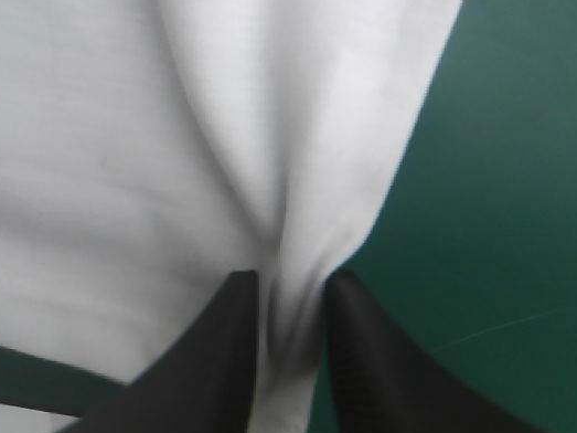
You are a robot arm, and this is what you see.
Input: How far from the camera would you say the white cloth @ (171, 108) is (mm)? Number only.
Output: 132
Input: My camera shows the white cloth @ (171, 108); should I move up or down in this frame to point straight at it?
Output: up
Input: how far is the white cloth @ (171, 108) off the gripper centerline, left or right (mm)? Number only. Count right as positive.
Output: -28
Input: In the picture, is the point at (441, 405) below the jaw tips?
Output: yes
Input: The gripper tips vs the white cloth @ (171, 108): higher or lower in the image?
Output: lower
